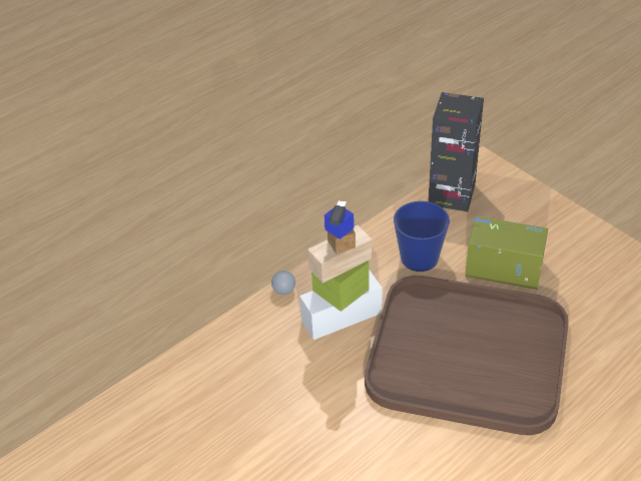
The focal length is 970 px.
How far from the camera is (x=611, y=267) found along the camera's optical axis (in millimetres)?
1618

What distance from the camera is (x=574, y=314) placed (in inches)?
60.97

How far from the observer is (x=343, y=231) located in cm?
140.5

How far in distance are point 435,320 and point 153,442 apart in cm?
47.5

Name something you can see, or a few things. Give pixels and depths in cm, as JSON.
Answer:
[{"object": "plug", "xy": [338, 213], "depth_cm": 138.8}, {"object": "block", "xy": [334, 319], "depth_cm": 151.9}, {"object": "tray", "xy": [469, 355], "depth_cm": 149.4}]

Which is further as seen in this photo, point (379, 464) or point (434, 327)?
point (434, 327)

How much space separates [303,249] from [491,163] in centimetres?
112.7

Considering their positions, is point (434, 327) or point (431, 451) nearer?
point (431, 451)

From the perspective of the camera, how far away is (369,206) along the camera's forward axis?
2.986m

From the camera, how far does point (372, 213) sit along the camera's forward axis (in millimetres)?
2963

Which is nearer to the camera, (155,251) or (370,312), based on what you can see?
(370,312)

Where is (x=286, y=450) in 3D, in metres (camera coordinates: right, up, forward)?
(-0.048, -0.299, 1.389)

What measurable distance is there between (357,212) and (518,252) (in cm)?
144.4

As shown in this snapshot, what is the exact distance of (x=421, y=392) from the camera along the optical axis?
1448mm

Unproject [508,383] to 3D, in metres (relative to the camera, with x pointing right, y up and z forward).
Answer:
(0.280, -0.213, 1.454)

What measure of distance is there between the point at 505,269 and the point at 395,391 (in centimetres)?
28.8

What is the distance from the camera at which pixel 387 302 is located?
1557 mm

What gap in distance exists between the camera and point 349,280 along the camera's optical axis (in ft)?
4.786
